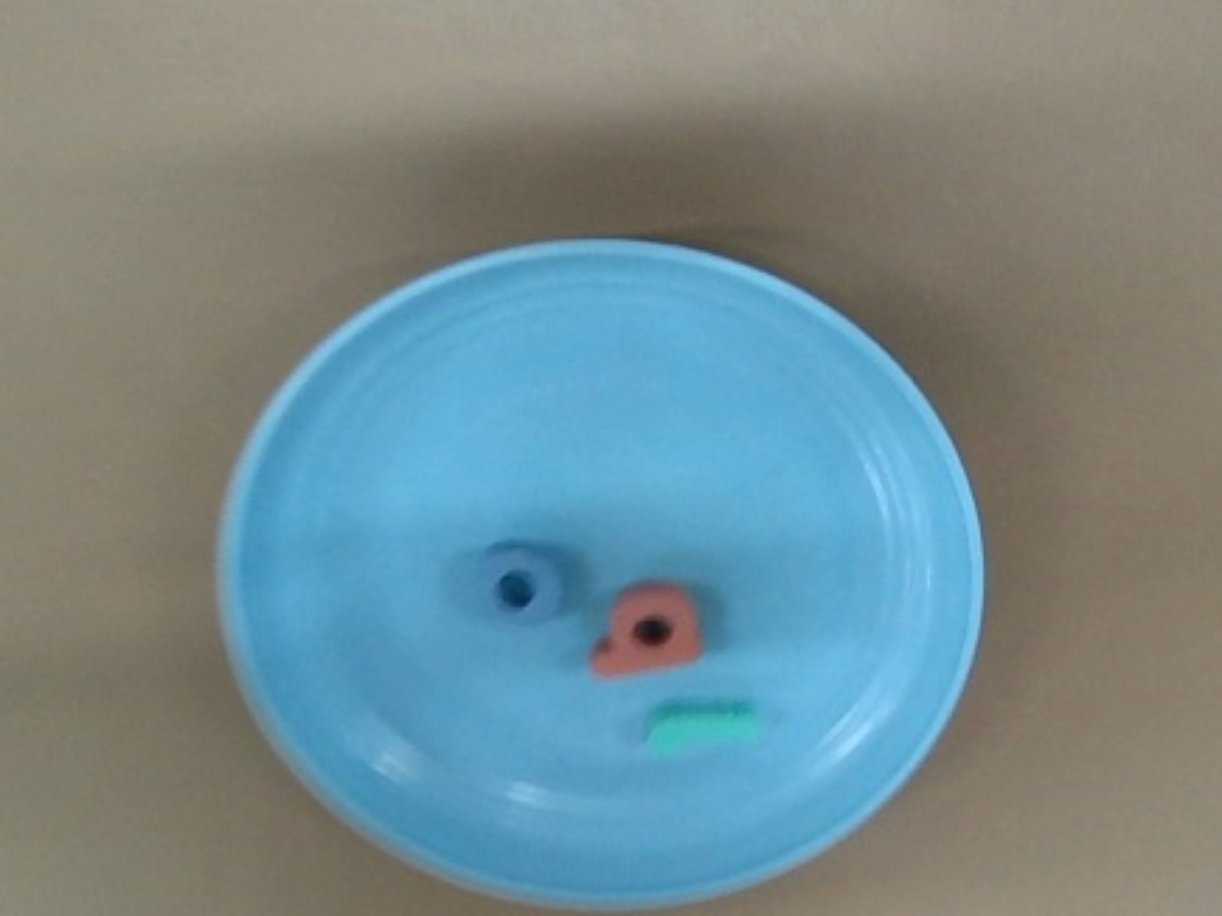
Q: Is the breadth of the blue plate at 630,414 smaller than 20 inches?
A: Yes.
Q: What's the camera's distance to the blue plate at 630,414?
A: From where the picture was taken, the blue plate at 630,414 is about 0.283 metres away.
